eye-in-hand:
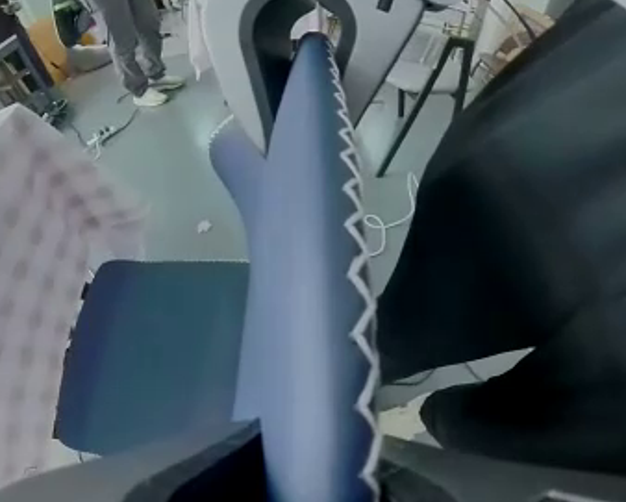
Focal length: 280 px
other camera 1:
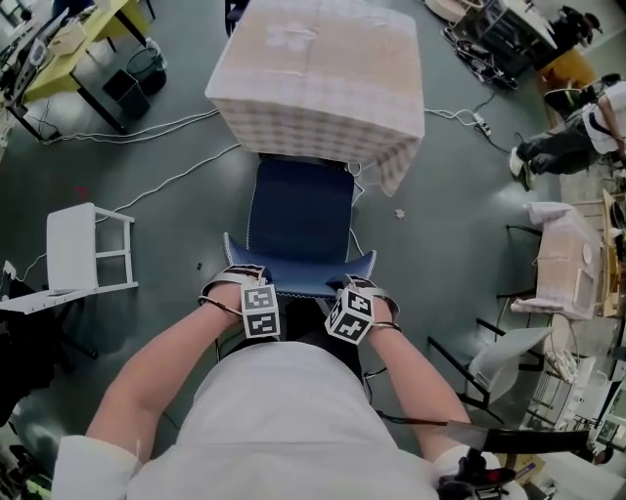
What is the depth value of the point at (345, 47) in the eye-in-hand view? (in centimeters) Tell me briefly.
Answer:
12.3 centimeters, roughly.
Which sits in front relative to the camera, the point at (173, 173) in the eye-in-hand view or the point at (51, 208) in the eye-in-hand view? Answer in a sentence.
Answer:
The point at (51, 208) in the eye-in-hand view is the nearer one.
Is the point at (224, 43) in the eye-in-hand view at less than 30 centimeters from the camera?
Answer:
Yes
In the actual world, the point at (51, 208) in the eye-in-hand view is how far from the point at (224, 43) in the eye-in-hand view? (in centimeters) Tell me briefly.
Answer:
~58.9 centimeters
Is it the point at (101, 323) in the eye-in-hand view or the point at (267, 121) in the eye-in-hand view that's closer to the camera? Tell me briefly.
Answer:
Going with the point at (267, 121) in the eye-in-hand view.
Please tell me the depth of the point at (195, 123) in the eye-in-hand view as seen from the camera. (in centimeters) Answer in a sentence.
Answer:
That's 153.0 centimeters.
